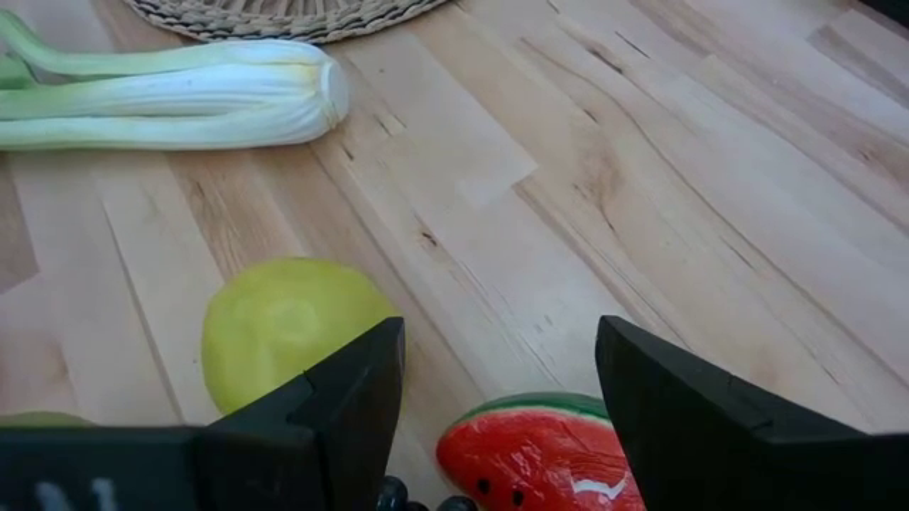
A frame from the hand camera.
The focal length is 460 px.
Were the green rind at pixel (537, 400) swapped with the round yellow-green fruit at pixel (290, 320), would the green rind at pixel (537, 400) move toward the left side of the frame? yes
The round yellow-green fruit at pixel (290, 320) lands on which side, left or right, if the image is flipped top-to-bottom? left
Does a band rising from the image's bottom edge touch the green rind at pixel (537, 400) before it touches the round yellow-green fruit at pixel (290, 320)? yes
